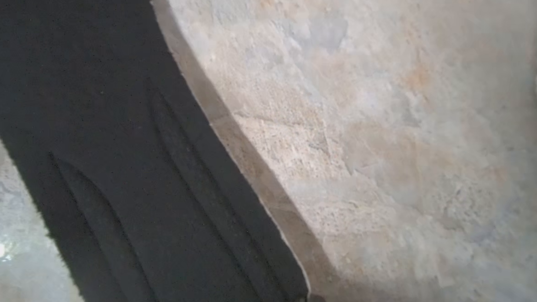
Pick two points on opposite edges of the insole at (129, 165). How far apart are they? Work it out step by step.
Actual span ≈ 7.2 cm
Edge pixels: (40, 214), (208, 122)
Span in the image = √((208 - 40)² + (214 - 122)²) = 192 px
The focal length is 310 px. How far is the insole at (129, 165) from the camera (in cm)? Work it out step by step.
Depth = focal length × actual span / span in the image = 310 × 7.2 / 192 = 11.6 cm
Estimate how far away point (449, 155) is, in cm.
10.4
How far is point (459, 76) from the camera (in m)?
0.11
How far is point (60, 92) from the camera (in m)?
0.12
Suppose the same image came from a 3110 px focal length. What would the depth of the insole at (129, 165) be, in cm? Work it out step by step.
Depth = focal length × actual span / span in the image = 3110 × 7.2 / 192 = 116.6 cm
